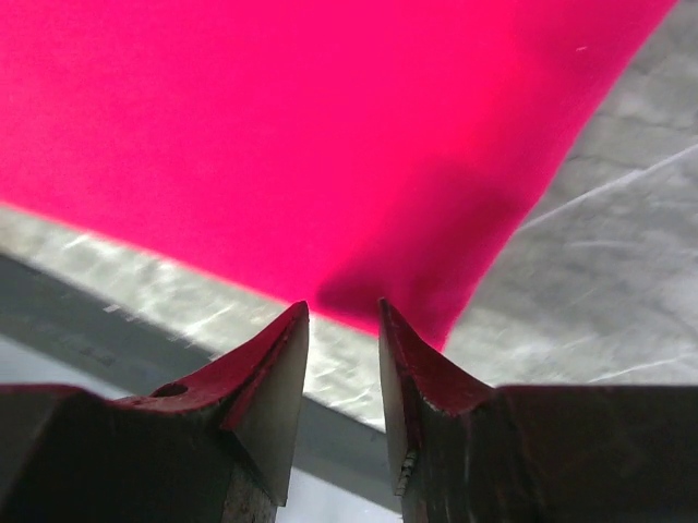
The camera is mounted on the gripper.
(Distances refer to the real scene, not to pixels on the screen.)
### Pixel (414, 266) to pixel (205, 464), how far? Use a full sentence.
The real-world distance between pixel (414, 266) and pixel (205, 464) is approximately 0.093 m.

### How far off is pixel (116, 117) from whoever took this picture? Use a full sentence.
The camera sees pixel (116, 117) at a depth of 0.133 m.

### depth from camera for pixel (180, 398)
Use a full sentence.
Pixel (180, 398) is at a depth of 0.069 m.

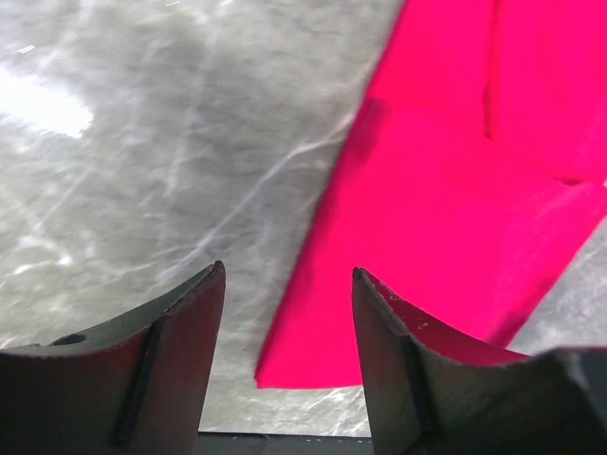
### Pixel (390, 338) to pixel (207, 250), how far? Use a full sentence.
The real-world distance between pixel (390, 338) and pixel (207, 250) is approximately 0.142 m.

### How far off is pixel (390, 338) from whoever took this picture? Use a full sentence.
The camera sees pixel (390, 338) at a depth of 0.085 m.

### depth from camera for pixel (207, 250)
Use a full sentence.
Pixel (207, 250) is at a depth of 0.207 m.

